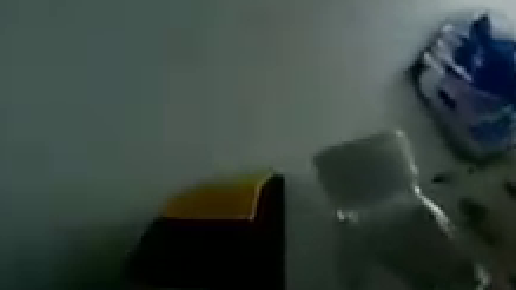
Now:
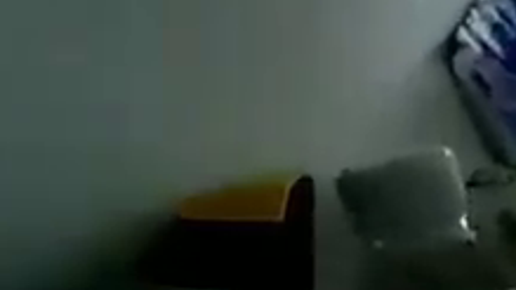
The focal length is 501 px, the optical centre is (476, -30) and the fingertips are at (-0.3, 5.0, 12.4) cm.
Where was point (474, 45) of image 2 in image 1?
[438, 68]
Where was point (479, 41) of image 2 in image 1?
[443, 64]
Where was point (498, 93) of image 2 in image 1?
[463, 108]
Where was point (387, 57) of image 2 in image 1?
[357, 83]
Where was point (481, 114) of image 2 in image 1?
[448, 126]
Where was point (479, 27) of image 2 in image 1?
[443, 53]
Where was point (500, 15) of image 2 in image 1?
[463, 42]
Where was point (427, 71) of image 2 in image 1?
[396, 93]
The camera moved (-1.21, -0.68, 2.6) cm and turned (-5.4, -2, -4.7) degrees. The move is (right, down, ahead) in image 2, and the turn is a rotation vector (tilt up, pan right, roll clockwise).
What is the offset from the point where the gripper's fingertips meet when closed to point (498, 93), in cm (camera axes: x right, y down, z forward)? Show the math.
In image 1: (463, 108)
Lens distortion: too large to triangulate
Estimated depth ≈ 25.9 cm
Right of the camera ≈ 1.2 cm
Down from the camera ≈ 6.5 cm
Offset = (right, down, depth) - fingertips = (1.2, 6.5, 25.9) - (-0.3, 5.0, 12.4) = (1.5, 1.5, 13.5) cm
Between the fingers? no
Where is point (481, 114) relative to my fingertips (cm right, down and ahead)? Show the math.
In image 1: (448, 126)
Lens distortion: too large to triangulate
Estimated depth ≈ 27.2 cm
Right of the camera ≈ 0.3 cm
Down from the camera ≈ 8.0 cm
Offset = (right, down, depth) - fingertips = (0.3, 8.0, 27.2) - (-0.3, 5.0, 12.4) = (0.6, 3.0, 14.8) cm
Between the fingers? no
